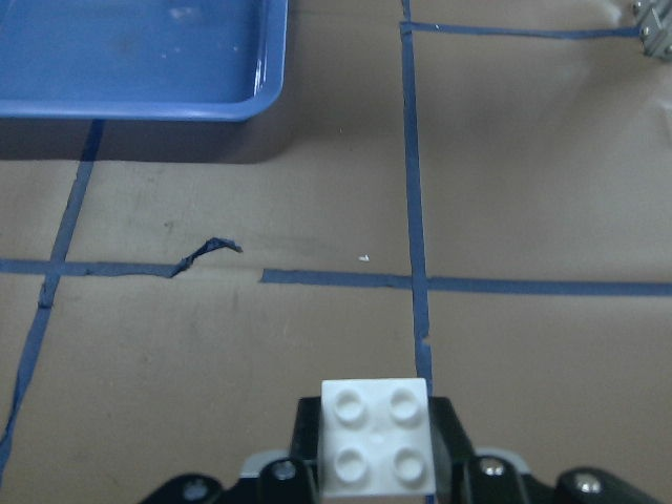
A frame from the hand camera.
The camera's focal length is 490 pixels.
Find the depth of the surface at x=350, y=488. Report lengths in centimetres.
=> 13.4 centimetres.
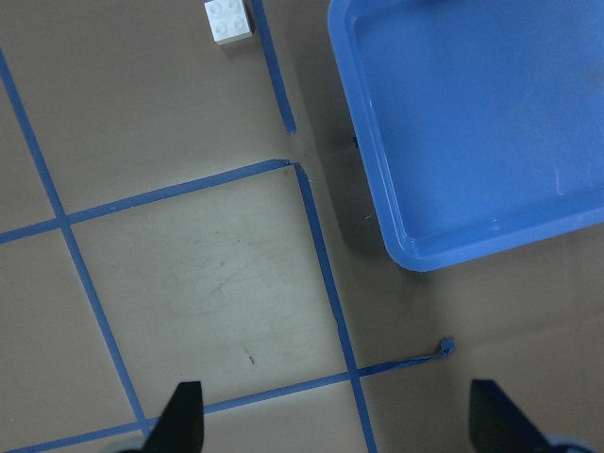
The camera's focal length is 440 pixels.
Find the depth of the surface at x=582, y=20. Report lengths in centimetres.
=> 39.1 centimetres.
